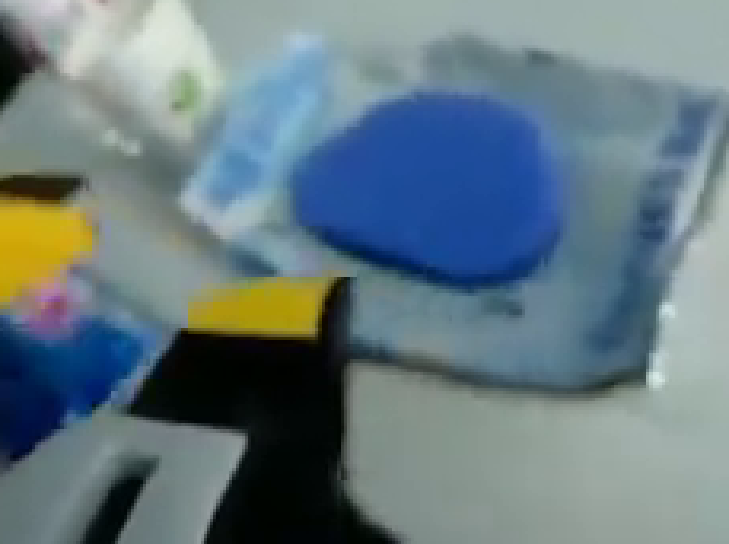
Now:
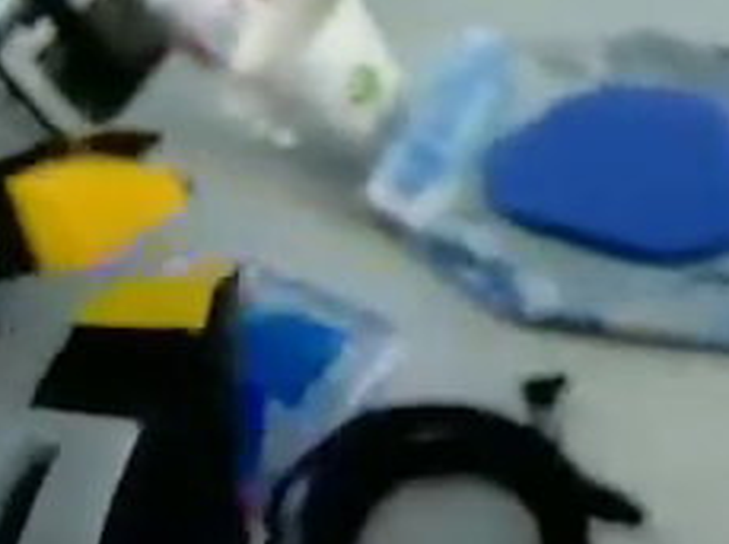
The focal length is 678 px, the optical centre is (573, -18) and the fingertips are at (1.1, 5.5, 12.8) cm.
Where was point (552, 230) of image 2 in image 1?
[352, 247]
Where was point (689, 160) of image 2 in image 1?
[492, 175]
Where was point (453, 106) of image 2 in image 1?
[274, 113]
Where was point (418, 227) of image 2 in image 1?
[226, 239]
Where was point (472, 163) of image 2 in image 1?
[285, 174]
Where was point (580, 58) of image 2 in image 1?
[399, 64]
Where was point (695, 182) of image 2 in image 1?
[497, 200]
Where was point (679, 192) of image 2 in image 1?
[480, 210]
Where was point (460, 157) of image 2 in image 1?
[276, 167]
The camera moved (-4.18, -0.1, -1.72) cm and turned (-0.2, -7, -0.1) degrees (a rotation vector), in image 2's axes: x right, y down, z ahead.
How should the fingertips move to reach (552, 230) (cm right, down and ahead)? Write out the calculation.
Same point in image 1: (352, 247)
Lens distortion: too large to triangulate
Depth by eye ≈ 23.7 cm
Right of the camera ≈ -0.8 cm
Down from the camera ≈ 9.1 cm
From the fingertips = (right, down, depth) - fingertips = (-0.8, 9.1, 23.7) - (1.1, 5.5, 12.8) = (-1.9, 3.6, 10.9) cm
Would closing now pinch that exact spot? no
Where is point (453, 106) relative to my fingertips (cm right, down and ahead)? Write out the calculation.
Same point in image 1: (274, 113)
Lens distortion: too large to triangulate
Depth by eye ≈ 29.9 cm
Right of the camera ≈ -5.4 cm
Down from the camera ≈ 5.6 cm
From the fingertips = (right, down, depth) - fingertips = (-5.4, 5.6, 29.9) - (1.1, 5.5, 12.8) = (-6.5, 0.1, 17.1) cm
Would closing now pinch that exact spot? no
